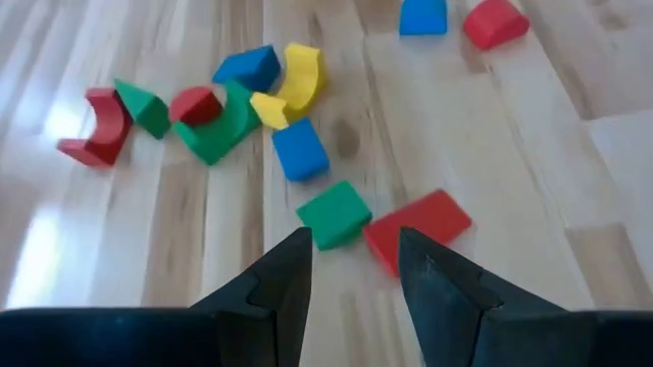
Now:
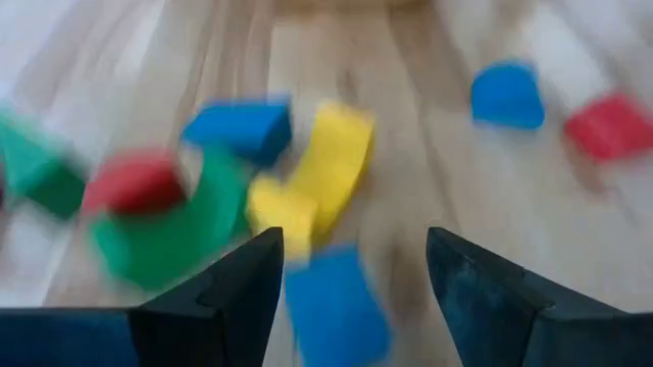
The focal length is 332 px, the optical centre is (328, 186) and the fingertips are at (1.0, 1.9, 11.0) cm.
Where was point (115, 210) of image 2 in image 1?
[186, 121]
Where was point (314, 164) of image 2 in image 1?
[288, 79]
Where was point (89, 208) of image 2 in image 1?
[173, 121]
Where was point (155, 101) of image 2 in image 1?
[194, 60]
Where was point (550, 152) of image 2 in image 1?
[450, 49]
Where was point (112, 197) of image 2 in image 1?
[182, 115]
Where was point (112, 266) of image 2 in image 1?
[190, 147]
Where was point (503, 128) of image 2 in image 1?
[420, 38]
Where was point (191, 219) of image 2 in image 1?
[225, 123]
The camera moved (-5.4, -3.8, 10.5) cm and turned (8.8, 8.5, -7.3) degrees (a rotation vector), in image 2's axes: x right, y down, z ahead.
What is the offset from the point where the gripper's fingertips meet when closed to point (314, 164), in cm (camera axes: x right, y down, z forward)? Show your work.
In image 1: (288, 79)
Lens distortion: small
Corrected for the turn = (288, 79) rotated by (-8.8, -8.5, 7.3) degrees = (250, 124)
Shift in x = 250 - 314 = -64 px
Pixels from centre = 250 - 328 = -78 px
Depth = (focal length · move right - pixels from centre · move ahead) / shift = (332 · (-5.4) - (-78) · 10.5) / (-64) = (-1792.8 - (-819)) / (-64) = -973.8 / (-64) = 15.2 cm
Right of the camera = (x - centre x) · depth / focal length = (314 - 328) · 15.2 / 332 = -0.6 cm
Down from the camera = (y - centre y) · depth / focal length = (164 - 186) · 15.2 / 332 = -1.0 cm
Offset = (right, down, depth) - fingertips = (-0.6, -1.0, 15.2) - (1.0, 1.9, 11.0) = (-1.6, -2.9, 4.2) cm
Would closing now pinch that exact spot? no
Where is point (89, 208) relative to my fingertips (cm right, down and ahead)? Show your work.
In image 1: (173, 121)
Lens distortion: small
Corrected for the turn = (173, 121) rotated by (-8.8, -8.5, 7.3) degrees = (120, 146)
Shift in y = 146 - 208 = -62 px
Pixels from centre = 146 - 186 = -40 px
Depth = (focal length · move down - pixels from centre · move ahead) / shift = (332 · (-3.8) - (-40) · 10.5) / (-62) = (-1261.6 - (-420)) / (-62) = -841.6 / (-62) = 13.6 cm
Right of the camera ≈ -10.0 cm
Down from the camera ≈ 0.9 cm
Offset = (right, down, depth) - fingertips = (-10.0, 0.9, 13.6) - (1.0, 1.9, 11.0) = (-11.0, -1.0, 2.6) cm
Would closing now pinch that exact spot? no
